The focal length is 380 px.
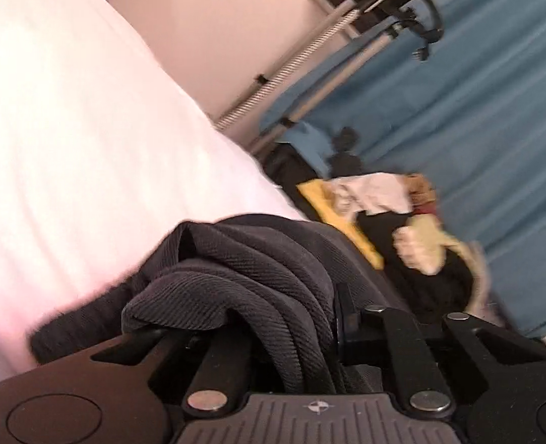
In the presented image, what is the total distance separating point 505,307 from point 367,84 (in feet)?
4.06

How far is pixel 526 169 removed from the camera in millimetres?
1256

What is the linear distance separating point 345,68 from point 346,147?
16.61 inches

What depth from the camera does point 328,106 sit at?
132.4 cm

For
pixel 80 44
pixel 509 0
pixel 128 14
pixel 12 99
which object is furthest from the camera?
pixel 128 14

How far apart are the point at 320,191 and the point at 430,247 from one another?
0.37 meters

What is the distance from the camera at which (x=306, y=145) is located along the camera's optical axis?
121.1 centimetres

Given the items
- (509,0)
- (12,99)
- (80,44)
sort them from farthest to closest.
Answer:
(509,0)
(80,44)
(12,99)

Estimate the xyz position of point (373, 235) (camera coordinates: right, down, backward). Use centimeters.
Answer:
(28.8, 4.0, -106.3)

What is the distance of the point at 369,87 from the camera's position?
126.5cm

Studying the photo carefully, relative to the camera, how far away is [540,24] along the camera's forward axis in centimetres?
98.7

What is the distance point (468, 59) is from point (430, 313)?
0.90 meters

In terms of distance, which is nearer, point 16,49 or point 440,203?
point 16,49

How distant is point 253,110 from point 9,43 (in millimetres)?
1025

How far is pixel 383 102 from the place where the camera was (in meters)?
1.31

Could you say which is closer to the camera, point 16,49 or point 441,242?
point 16,49

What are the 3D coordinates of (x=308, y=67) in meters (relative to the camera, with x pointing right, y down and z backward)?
(0.107, -0.501, -1.164)

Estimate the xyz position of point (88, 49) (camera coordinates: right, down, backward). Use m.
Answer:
(-0.189, -0.165, -0.317)

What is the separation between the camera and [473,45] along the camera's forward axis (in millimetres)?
1115

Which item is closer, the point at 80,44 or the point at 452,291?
the point at 80,44

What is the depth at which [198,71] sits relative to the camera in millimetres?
1422

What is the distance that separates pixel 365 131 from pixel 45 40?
125.3cm

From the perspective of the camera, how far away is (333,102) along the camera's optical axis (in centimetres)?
131.2
